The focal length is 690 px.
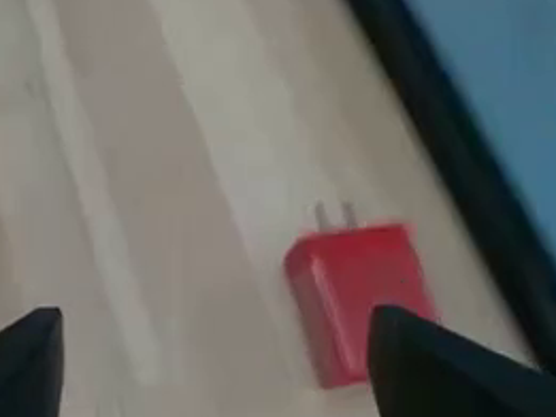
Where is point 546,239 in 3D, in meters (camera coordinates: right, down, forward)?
(0.112, 0.013, 0.317)

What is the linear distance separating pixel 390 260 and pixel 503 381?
19.4 centimetres

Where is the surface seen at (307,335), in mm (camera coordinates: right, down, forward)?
(11, 50, 276)

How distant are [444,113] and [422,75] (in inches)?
0.86

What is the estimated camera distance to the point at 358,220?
0.310m

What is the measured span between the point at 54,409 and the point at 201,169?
0.210 metres

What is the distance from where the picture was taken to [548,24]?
172.0 centimetres

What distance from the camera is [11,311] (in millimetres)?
249

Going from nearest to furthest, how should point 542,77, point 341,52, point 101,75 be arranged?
point 101,75
point 341,52
point 542,77

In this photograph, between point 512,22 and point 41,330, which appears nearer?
point 41,330

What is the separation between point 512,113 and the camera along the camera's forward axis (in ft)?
5.112

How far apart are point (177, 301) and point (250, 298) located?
30mm

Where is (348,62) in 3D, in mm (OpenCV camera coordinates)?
(33, -71, 350)

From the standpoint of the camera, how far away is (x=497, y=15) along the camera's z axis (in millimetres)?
1690

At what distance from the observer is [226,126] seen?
313 mm

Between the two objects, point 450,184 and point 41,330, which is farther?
point 450,184

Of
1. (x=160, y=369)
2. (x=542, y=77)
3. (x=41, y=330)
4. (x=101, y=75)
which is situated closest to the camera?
(x=41, y=330)

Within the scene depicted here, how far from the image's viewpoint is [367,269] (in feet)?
0.888

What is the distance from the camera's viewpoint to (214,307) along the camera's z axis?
0.898 ft

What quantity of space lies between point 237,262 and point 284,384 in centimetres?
5.2

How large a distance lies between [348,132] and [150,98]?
0.305ft

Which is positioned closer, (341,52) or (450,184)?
(450,184)

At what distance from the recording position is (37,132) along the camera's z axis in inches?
11.20
